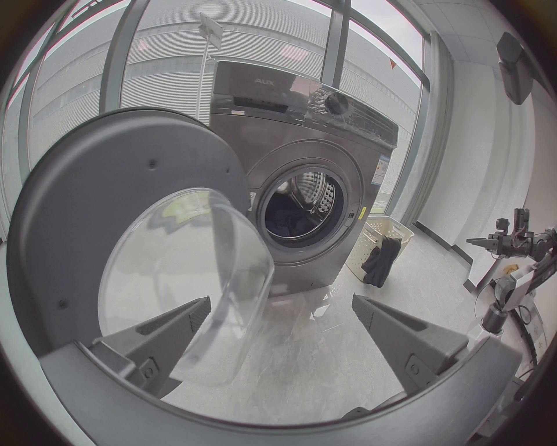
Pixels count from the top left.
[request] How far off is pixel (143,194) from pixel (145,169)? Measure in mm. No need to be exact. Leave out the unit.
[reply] 20
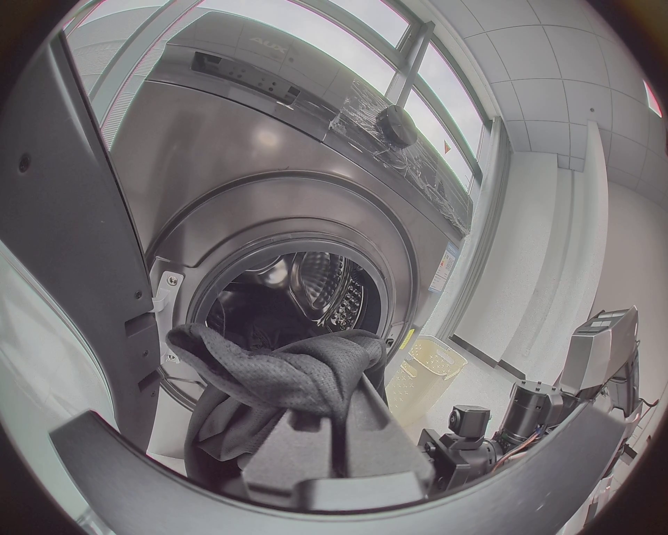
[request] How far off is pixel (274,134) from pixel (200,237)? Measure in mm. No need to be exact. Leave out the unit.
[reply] 128
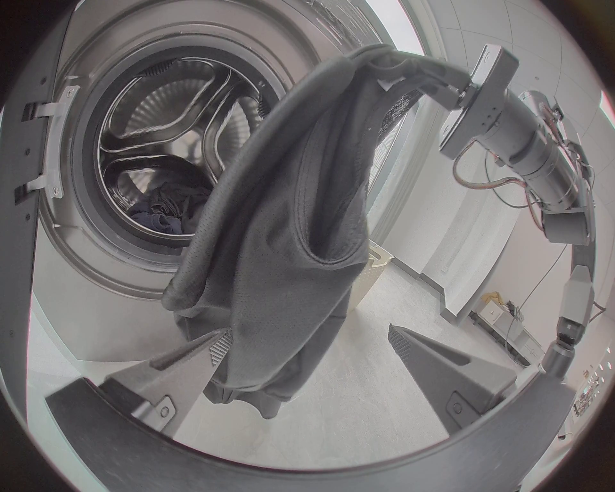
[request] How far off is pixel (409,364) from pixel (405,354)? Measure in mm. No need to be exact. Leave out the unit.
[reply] 7
